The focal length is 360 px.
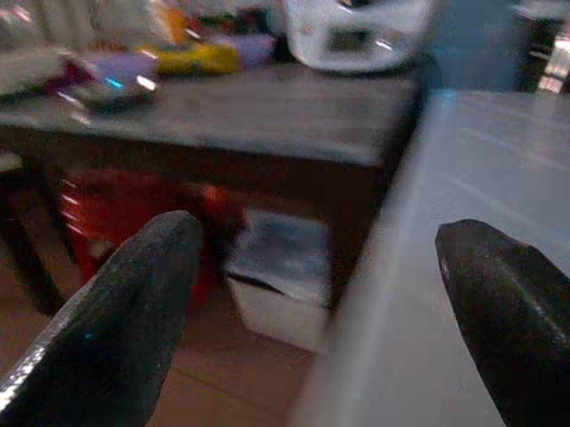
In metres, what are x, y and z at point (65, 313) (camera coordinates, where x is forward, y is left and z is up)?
(0.060, 0.037, -0.018)

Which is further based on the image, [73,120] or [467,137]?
[73,120]

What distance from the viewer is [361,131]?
0.454 m

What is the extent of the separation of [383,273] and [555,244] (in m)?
0.121

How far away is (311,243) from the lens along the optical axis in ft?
3.311

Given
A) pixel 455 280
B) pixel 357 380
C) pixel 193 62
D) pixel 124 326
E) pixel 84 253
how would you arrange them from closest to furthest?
pixel 124 326 < pixel 455 280 < pixel 357 380 < pixel 193 62 < pixel 84 253

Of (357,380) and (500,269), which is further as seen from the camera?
(357,380)

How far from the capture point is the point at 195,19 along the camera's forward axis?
39.72 inches

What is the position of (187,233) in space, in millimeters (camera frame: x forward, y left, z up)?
(94, 25, -7)

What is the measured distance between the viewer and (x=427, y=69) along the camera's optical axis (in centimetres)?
89.8

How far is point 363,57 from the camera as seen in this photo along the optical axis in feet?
2.370

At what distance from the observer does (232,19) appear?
3.342 ft

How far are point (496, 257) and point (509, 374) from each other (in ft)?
0.076

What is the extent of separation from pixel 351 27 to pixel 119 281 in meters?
0.805

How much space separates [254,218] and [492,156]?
82.5 cm

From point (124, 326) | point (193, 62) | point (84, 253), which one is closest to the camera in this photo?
point (124, 326)

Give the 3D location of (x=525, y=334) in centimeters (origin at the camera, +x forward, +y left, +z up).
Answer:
(6.6, -4.4, -2.4)

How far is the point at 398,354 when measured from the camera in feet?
0.549

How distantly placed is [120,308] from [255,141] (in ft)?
1.319

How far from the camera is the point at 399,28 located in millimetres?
707

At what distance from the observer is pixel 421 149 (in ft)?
1.333

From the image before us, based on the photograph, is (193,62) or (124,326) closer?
(124,326)

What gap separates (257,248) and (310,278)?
192 millimetres
